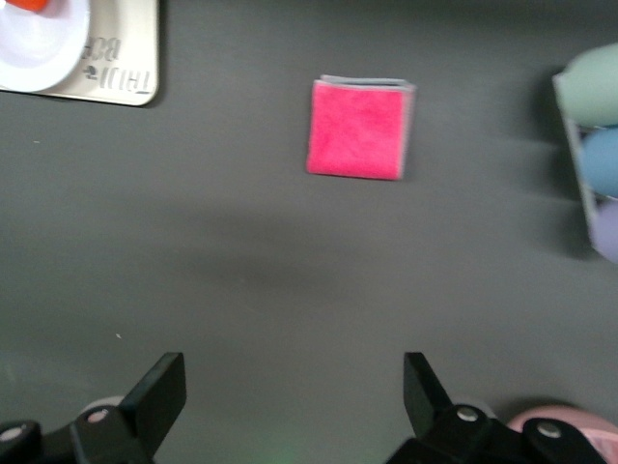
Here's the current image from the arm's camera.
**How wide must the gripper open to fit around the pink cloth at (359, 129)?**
12.3 cm

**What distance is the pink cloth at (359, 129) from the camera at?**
47.1 cm

